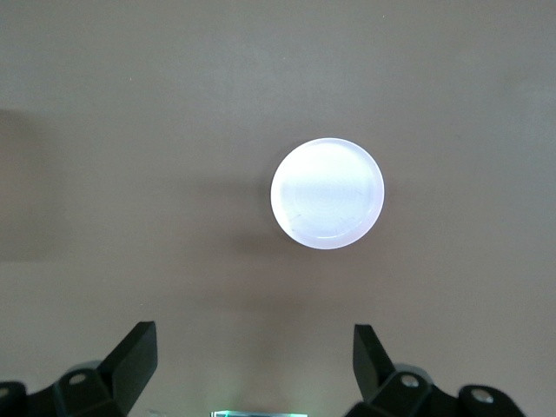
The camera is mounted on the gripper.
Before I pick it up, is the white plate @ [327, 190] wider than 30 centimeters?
no
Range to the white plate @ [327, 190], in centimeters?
About 56.2 centimeters.
